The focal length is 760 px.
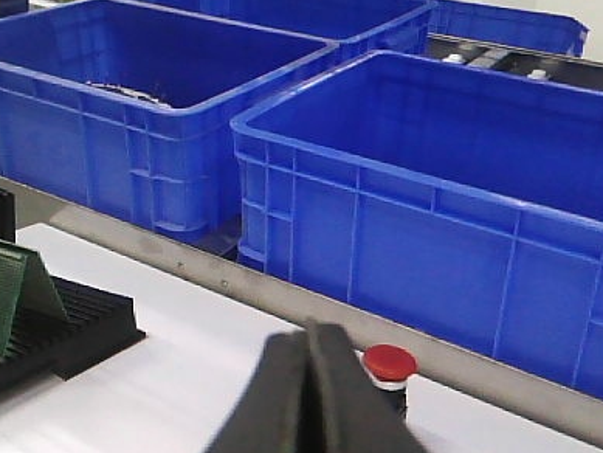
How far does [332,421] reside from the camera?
0.289 ft

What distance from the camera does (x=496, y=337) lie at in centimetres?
64.3

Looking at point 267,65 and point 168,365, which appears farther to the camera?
point 267,65

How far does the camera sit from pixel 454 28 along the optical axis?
2171 millimetres

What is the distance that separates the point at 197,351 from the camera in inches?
26.55

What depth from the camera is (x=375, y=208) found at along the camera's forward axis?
0.654 m

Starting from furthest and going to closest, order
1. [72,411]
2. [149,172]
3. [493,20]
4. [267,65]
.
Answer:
[493,20]
[267,65]
[149,172]
[72,411]

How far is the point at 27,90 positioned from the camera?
2.717ft

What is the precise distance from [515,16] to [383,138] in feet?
4.289

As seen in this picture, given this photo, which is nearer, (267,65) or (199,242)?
(199,242)

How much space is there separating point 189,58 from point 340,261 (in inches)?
20.35

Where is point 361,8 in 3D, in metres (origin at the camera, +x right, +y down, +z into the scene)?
(0.101, -0.364, 1.258)

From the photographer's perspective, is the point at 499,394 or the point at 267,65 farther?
the point at 267,65

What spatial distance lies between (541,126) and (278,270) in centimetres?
35.1

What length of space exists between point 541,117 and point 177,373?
49.4cm

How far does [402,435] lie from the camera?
0.083 meters

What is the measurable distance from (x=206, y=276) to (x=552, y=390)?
0.346 m

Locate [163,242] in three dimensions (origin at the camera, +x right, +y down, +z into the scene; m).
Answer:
(-0.145, 0.017, 0.803)

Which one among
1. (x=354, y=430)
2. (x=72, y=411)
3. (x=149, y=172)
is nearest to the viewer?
(x=354, y=430)

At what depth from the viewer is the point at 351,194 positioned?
66.1cm

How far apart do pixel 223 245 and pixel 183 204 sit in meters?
0.060

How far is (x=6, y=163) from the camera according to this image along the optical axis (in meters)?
0.908

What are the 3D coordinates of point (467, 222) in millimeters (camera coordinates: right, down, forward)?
(132, -3, 611)
